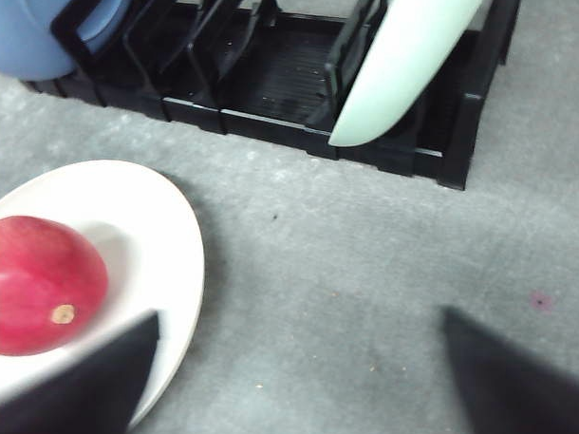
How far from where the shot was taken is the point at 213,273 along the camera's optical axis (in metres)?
0.27

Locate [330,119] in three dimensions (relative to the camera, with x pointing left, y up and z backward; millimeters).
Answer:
(-26, 62, -272)

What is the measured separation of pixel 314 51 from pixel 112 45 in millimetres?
176

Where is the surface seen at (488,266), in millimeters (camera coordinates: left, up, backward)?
(-108, -27, -231)

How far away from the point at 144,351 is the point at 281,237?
0.567 feet

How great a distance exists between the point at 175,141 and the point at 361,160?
147mm

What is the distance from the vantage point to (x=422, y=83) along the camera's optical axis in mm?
174

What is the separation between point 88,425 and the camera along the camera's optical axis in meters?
0.08

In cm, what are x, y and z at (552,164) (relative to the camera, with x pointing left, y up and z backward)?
(-15.5, 3.1, -24.9)

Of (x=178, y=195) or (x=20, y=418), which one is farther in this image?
(x=178, y=195)

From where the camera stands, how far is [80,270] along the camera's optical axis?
24.1cm

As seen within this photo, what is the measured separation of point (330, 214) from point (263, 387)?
10.9cm

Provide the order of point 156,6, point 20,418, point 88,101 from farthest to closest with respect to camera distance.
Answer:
point 88,101 → point 156,6 → point 20,418

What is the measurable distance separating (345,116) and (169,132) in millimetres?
198

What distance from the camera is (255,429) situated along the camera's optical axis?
222 mm

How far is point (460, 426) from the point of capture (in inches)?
7.87

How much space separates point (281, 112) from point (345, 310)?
153 millimetres

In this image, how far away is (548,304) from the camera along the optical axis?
0.706ft

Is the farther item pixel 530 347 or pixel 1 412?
pixel 530 347

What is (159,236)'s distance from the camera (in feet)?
0.96

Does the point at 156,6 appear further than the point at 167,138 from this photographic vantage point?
No

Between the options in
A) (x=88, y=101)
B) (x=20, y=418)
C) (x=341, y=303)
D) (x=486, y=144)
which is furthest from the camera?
(x=88, y=101)

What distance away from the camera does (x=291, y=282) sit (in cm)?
25.5
